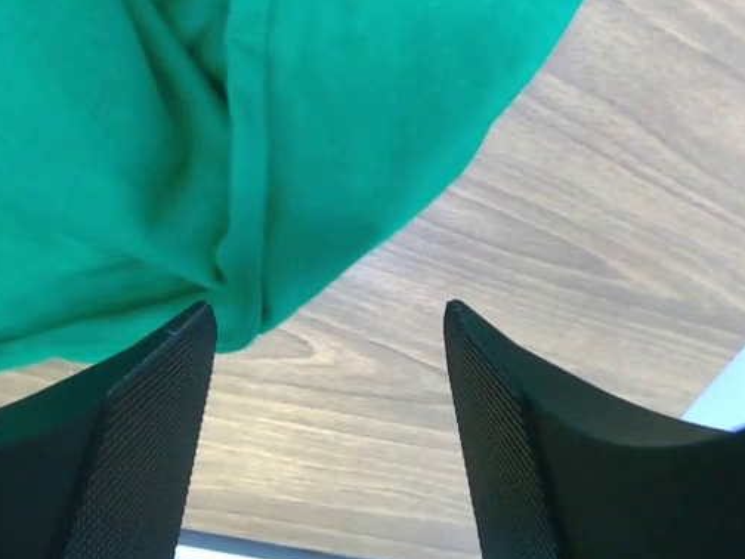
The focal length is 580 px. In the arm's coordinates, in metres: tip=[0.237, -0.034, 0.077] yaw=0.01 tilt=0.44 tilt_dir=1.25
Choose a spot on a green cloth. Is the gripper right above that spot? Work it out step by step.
Green cloth: at (163, 93)
Going straight down, the gripper lands at: (309, 237)
Offset right in the image ≈ -0.039 m
Offset up in the image ≈ 0.048 m
Image right, in the arm's axes = (cos(yaw), sin(yaw)) = (cos(0.01), sin(0.01)) = (1.000, 0.010)
Image up, in the arm's axes = (-sin(yaw), cos(yaw)) = (-0.010, 1.000)
Move = offset right × image right + offset up × image up = -0.039 × (1.000, 0.010) + 0.048 × (-0.010, 1.000) = (-0.039, 0.048) m
New position = tip + move = (0.237, -0.034) + (-0.039, 0.048) = (0.198, 0.014) m
Length of the move = √((-0.039)² + 0.048²) = 0.062 m
Lined up (within 0.02 m)? 0.062 ≥ 0.02, so no
